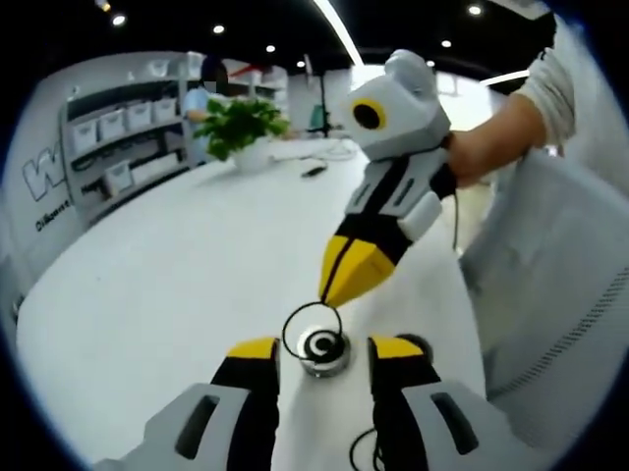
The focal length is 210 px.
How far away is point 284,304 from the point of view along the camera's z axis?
0.204 metres

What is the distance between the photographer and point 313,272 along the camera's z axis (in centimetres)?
24.5

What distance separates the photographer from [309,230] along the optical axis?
0.329 meters

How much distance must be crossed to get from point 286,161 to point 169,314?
2.611ft

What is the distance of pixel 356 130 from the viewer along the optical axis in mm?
149

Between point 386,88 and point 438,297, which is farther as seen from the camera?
point 438,297

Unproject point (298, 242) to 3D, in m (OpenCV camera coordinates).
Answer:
(-0.032, 0.002, 0.301)

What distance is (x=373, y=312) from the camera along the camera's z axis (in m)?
0.190

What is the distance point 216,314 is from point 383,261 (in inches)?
6.92

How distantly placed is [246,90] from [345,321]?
382.5cm

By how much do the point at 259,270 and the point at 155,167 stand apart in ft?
8.233

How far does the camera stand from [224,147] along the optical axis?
62.7 centimetres

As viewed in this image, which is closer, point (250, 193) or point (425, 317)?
point (425, 317)

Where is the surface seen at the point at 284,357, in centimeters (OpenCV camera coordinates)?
(-3.0, 9.7, 15.3)

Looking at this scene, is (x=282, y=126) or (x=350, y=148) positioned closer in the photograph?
(x=282, y=126)

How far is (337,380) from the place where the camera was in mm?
135

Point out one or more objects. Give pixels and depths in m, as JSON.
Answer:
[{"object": "metal wheel", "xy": [323, 347], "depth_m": 0.141}]

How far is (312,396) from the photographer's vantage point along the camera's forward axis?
124 mm
